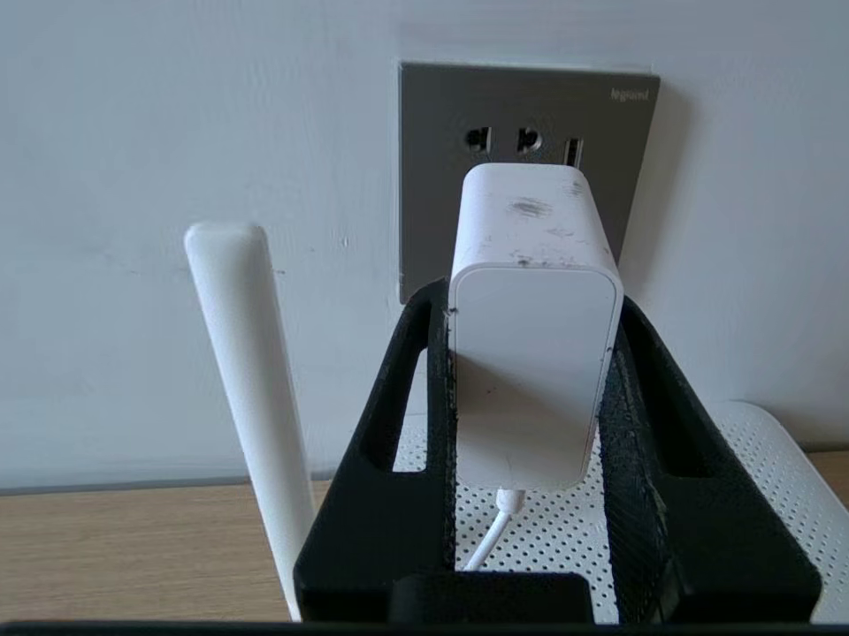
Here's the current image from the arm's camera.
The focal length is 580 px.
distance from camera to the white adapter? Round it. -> Roughly 4 in
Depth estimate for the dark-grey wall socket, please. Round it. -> Roughly 7 in
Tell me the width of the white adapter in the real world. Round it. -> Roughly 1 in
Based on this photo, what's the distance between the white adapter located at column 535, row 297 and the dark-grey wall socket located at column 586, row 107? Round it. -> Roughly 5 in
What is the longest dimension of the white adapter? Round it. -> Roughly 3 in
